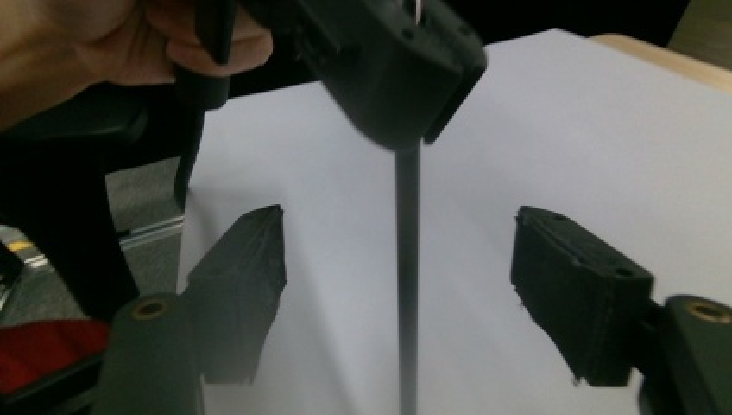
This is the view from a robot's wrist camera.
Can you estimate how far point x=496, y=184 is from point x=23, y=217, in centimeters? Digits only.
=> 43.0
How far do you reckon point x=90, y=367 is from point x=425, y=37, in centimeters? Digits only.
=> 8.1
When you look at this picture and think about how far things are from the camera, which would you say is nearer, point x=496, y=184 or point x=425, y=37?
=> point x=425, y=37
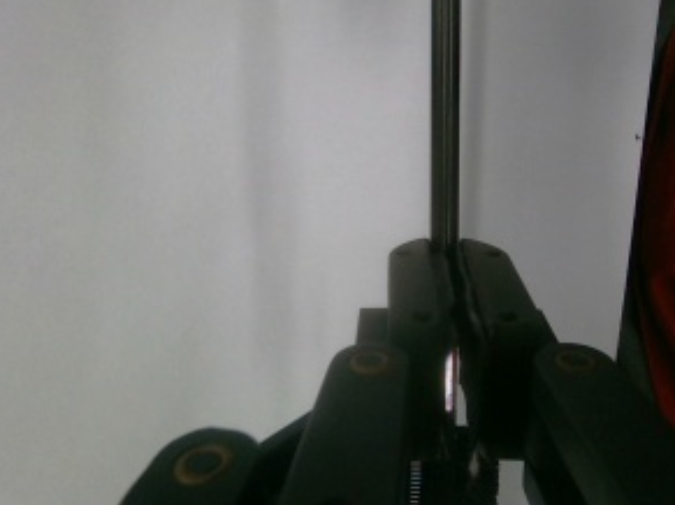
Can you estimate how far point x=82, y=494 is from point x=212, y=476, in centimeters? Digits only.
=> 15.9
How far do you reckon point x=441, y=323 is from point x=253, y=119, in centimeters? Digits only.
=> 12.7
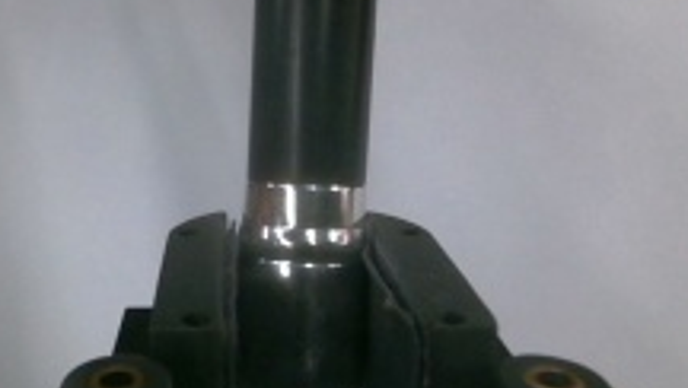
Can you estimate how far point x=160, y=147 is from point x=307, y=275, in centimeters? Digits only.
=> 17.4
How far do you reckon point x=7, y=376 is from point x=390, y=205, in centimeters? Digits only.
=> 13.1
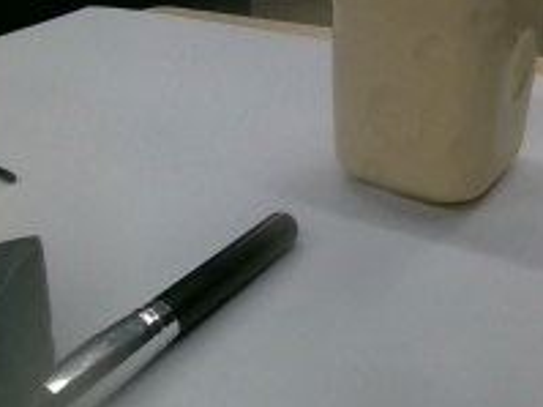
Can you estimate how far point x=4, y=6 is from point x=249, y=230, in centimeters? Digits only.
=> 88.1
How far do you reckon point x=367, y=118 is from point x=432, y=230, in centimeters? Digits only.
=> 6.1
